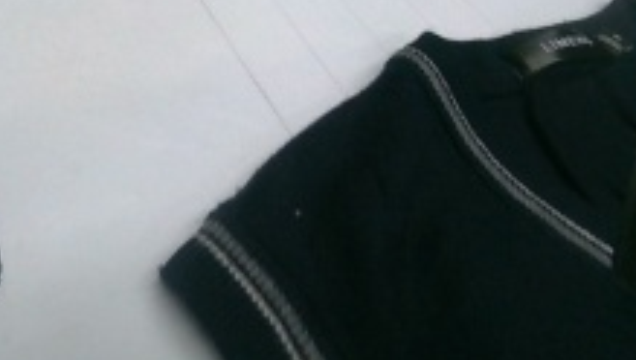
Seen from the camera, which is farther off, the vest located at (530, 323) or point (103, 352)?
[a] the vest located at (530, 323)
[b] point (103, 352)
[a]
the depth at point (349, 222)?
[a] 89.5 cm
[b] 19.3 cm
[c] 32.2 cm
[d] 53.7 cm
[b]
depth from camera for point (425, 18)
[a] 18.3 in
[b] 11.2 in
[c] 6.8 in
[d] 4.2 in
[b]
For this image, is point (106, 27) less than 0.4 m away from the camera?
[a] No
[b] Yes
[b]
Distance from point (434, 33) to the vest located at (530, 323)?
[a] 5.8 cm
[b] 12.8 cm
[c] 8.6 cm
[b]
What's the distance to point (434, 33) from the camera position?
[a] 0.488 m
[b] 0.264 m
[b]
